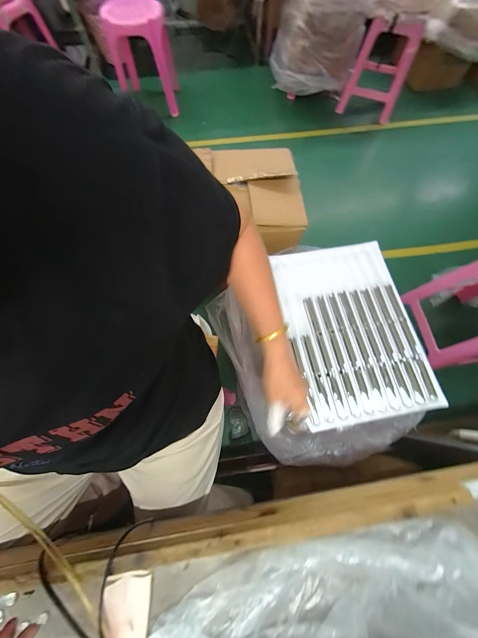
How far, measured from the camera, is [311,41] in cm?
152.4

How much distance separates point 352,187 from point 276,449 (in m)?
1.846

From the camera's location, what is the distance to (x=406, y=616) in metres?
0.287

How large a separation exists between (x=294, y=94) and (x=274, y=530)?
238.9 centimetres

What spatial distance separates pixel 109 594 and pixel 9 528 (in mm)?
245

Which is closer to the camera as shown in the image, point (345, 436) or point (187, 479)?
point (187, 479)

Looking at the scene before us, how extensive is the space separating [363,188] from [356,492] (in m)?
1.967

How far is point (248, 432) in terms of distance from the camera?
931mm

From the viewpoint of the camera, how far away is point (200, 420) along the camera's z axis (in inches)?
16.32

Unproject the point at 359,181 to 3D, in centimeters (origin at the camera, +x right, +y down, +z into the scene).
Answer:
(87.5, -99.7, 172.1)

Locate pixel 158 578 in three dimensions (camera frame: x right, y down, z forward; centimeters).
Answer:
(-10.8, 34.7, 31.9)

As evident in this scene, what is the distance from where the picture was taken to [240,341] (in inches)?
30.21

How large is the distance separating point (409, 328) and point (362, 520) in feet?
1.405

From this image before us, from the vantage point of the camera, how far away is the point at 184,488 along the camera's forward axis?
0.434 metres

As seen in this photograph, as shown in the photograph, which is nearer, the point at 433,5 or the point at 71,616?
the point at 71,616

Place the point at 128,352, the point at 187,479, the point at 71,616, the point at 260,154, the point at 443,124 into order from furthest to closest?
the point at 443,124 > the point at 260,154 > the point at 187,479 > the point at 71,616 > the point at 128,352

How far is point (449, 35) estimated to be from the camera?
1634 millimetres

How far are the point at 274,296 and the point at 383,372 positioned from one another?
1.172 ft

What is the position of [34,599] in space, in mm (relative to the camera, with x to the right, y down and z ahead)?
(-264, 360, 306)

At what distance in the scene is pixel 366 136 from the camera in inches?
66.65

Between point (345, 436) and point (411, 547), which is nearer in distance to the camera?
point (411, 547)

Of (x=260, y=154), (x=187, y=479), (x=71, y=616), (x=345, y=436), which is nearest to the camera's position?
(x=71, y=616)

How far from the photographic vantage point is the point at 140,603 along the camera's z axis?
1.008 ft
